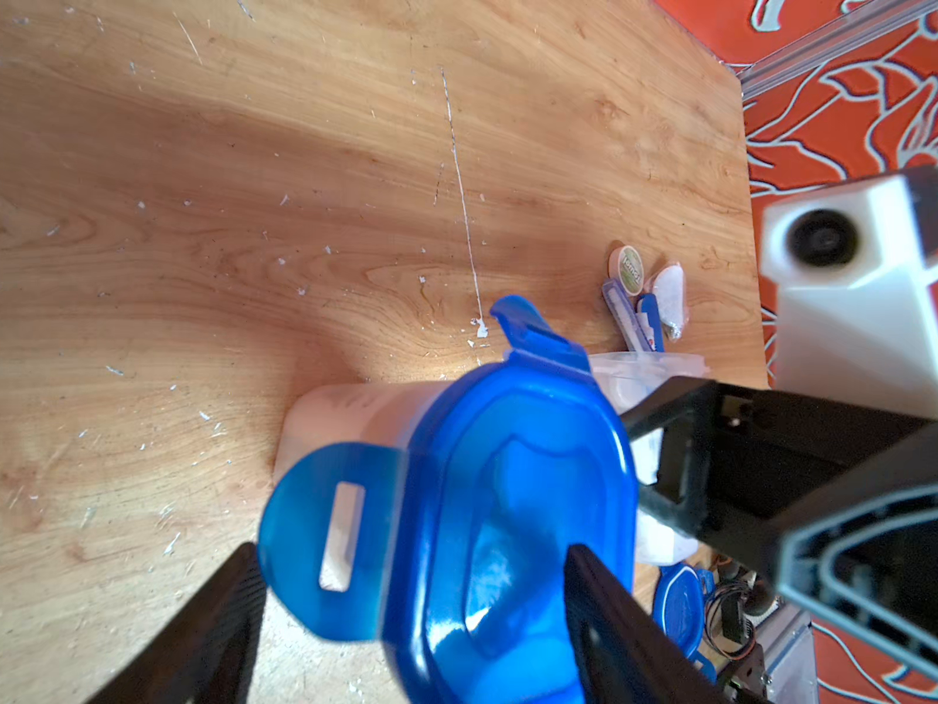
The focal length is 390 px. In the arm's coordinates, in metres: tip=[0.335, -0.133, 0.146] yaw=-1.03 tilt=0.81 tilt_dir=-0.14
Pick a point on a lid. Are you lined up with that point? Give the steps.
Lid: at (452, 563)
Where the gripper would land, going straight down: (421, 563)
Error right in the image: about 0.003 m
Error up in the image: about 0.002 m
Image right, in the arm's axes = (cos(yaw), sin(yaw)) = (cos(-1.03), sin(-1.03)) = (0.515, -0.857)
Image up, in the arm's axes = (-sin(yaw), cos(yaw)) = (0.857, 0.515)
Move = error right * image right + error up * image up = 0.003 * (0.515, -0.857) + 0.002 * (0.857, 0.515) = (0.003, -0.002) m
New position = tip + move = (0.335, -0.133) + (0.003, -0.002) = (0.338, -0.135) m
Length of the move = sqrt(0.003^2 + (-0.002)^2) = 0.004 m
Lined up (within 0.02 m)? 0.004 < 0.02, so yes
